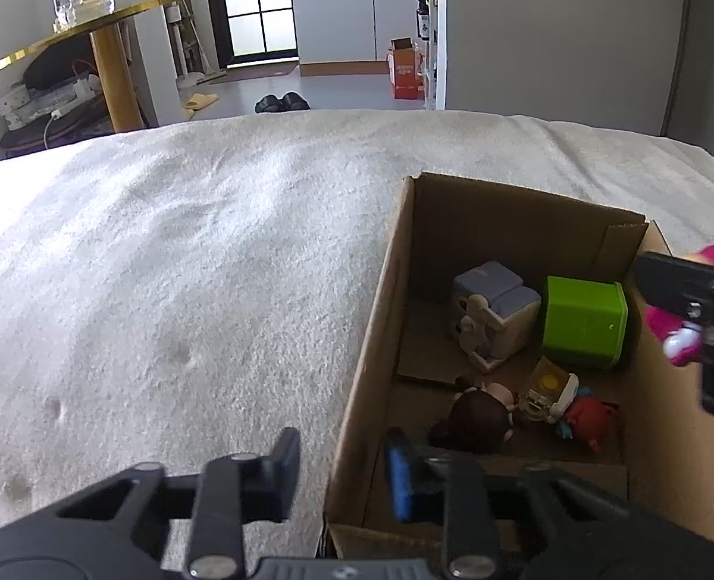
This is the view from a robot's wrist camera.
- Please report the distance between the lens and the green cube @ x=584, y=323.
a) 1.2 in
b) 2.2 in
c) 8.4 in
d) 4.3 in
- c
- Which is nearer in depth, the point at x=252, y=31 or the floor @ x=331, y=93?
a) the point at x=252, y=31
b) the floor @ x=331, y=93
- b
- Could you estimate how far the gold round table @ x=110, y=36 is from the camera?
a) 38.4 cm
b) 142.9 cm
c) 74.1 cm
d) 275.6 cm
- c
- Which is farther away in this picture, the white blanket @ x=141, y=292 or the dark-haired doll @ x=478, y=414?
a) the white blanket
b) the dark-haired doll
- a
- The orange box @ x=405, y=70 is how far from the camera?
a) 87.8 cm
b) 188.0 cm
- b
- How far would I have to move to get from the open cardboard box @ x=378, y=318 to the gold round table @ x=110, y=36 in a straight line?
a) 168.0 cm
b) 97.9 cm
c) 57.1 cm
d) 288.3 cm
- b
